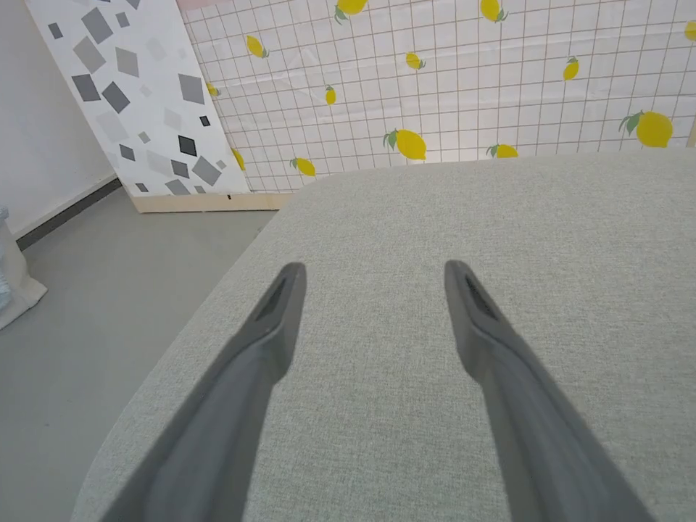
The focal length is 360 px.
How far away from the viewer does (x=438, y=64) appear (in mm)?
818

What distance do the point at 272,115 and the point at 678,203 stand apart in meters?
0.952

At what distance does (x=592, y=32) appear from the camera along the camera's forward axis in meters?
0.698

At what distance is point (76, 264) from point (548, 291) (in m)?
1.468

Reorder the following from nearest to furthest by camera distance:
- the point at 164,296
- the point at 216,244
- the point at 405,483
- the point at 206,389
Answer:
the point at 206,389 → the point at 405,483 → the point at 164,296 → the point at 216,244

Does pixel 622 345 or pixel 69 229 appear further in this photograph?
pixel 69 229

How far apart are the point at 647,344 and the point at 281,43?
0.970m

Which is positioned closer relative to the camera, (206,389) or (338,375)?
(206,389)

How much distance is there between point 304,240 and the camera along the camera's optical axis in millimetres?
401

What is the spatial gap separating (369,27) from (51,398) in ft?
3.654

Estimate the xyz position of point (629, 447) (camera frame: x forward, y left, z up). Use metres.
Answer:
(0.176, -0.147, -0.098)

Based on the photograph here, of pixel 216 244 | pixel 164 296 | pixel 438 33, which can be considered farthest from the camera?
pixel 216 244

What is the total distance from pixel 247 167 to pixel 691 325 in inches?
44.59

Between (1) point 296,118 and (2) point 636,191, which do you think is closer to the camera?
(2) point 636,191

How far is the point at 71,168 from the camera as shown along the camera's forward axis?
5.051 ft

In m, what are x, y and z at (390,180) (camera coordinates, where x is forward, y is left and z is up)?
(0.464, -0.056, 0.107)

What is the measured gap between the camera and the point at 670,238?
26.5cm

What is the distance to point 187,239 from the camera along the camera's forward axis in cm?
120.8

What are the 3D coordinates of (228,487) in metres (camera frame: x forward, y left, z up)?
(0.062, 0.021, -0.039)

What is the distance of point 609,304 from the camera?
0.236 metres

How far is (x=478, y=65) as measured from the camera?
2.611 ft

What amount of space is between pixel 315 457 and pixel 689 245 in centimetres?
31.4

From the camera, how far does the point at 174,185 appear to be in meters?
1.282
